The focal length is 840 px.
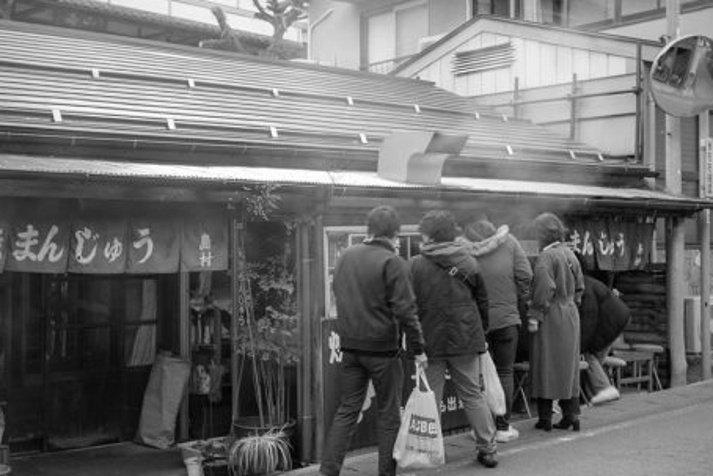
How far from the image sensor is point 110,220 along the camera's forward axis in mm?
7463

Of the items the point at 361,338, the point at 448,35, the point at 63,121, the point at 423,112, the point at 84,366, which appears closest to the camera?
the point at 361,338

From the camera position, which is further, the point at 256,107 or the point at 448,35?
the point at 448,35

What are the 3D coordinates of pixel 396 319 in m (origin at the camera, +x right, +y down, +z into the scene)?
(0.33, 0.68, 7.01)

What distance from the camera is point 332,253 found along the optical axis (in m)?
8.68

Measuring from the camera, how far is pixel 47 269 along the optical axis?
23.4 ft

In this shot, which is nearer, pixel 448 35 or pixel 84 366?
pixel 84 366

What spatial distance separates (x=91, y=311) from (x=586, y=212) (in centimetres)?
641

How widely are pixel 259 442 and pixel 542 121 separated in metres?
9.40

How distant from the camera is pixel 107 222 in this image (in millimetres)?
7443

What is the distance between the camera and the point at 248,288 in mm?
8441

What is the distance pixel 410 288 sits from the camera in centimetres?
699

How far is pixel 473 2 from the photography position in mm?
19239

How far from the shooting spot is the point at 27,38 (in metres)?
11.0

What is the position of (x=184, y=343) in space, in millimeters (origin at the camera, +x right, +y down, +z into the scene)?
(-2120, 1297, 10267)

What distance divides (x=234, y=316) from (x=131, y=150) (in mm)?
1955

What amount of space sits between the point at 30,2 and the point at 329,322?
59.6 feet

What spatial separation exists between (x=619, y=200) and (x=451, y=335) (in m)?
4.46

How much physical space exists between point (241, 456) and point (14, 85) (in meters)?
4.61

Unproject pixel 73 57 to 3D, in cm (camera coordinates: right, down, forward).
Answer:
(-363, -232, 1063)

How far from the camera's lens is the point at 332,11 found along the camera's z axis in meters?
21.2

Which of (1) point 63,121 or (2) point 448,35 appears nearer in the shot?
(1) point 63,121

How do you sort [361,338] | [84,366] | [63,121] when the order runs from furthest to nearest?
[84,366], [63,121], [361,338]
